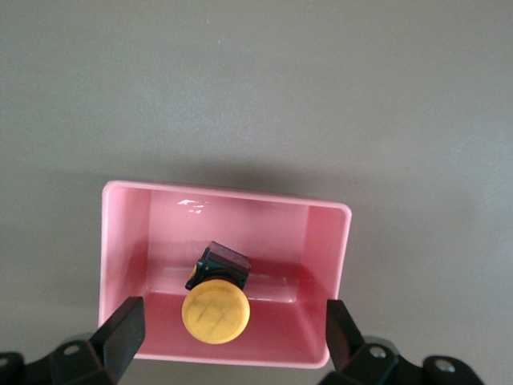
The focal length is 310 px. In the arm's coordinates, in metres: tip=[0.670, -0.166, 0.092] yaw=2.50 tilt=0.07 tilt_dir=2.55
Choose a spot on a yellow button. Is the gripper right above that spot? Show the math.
Yellow button: at (216, 306)
Where the gripper would land: (237, 293)
Offset right in the image: about -0.012 m
Offset up in the image: about -0.005 m
Image right, in the arm's axes = (cos(yaw), sin(yaw)) = (cos(2.50), sin(2.50)) = (-0.801, 0.598)
Image up, in the arm's axes = (-sin(yaw), cos(yaw)) = (-0.598, -0.801)
Move = offset right * image right + offset up * image up = -0.012 * (-0.801, 0.598) + (-0.005) * (-0.598, -0.801) = (0.013, -0.003) m
Goal = tip + move = (0.670, -0.166) + (0.013, -0.003) = (0.683, -0.169) m
Distance to move = sqrt(0.013^2 + (-0.003)^2) = 0.013 m
Lined up (within 0.02 m)? 0.013 < 0.02, so yes
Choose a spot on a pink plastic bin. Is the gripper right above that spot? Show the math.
Pink plastic bin: at (159, 228)
Where the gripper would land: (237, 293)
Offset right in the image: about -0.062 m
Offset up in the image: about 0.023 m
Image right, in the arm's axes = (cos(yaw), sin(yaw)) = (cos(2.50), sin(2.50)) = (-0.801, 0.598)
Image up, in the arm's axes = (-sin(yaw), cos(yaw)) = (-0.598, -0.801)
Move = offset right * image right + offset up * image up = -0.062 * (-0.801, 0.598) + 0.023 * (-0.598, -0.801) = (0.036, -0.055) m
Goal = tip + move = (0.670, -0.166) + (0.036, -0.055) = (0.706, -0.221) m
Distance to move = sqrt(0.036^2 + (-0.055)^2) = 0.066 m
Lined up (within 0.02 m)? 0.066 >= 0.02, so no
